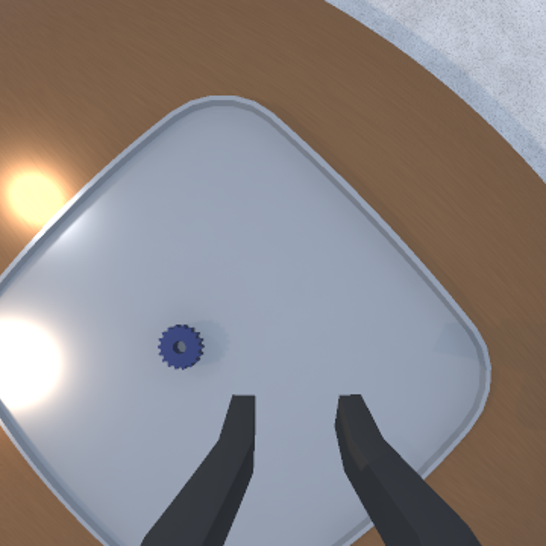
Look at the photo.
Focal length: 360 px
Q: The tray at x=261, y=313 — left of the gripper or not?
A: yes
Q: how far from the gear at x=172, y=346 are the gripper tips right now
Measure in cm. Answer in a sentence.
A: Measured at the fingertips, my distance to the gear at x=172, y=346 is 9 cm.
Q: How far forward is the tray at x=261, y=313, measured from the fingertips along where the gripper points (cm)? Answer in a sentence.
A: The forward distance from the fingertips along the gripper's axis to the tray at x=261, y=313 is 9 cm.
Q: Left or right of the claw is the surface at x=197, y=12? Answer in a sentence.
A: In this image, the surface at x=197, y=12 sits on the gripper's left.
